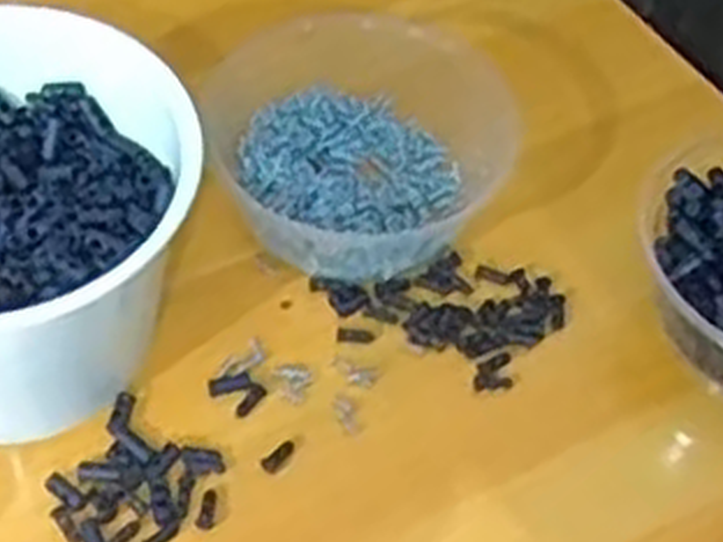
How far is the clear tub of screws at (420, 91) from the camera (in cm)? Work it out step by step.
Opposite edges: (206, 137), (521, 137)
Actual span ≈ 14.7 cm
Apparent span = 521 - 206 = 315 px
Focal length ≈ 1290 px
Distance = focal length * actual span / apparent span = 1290 * 14.7 / 315 = 60.2 cm
